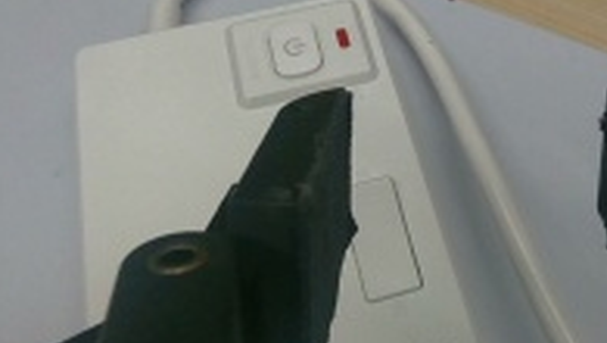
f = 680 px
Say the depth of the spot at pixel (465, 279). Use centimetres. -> about 18 centimetres
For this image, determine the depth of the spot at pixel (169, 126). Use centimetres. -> about 19 centimetres
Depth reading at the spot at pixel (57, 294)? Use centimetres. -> about 20 centimetres
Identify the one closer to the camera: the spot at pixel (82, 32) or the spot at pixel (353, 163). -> the spot at pixel (353, 163)
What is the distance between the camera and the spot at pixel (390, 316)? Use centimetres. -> about 16 centimetres
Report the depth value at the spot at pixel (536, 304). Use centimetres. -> about 16 centimetres
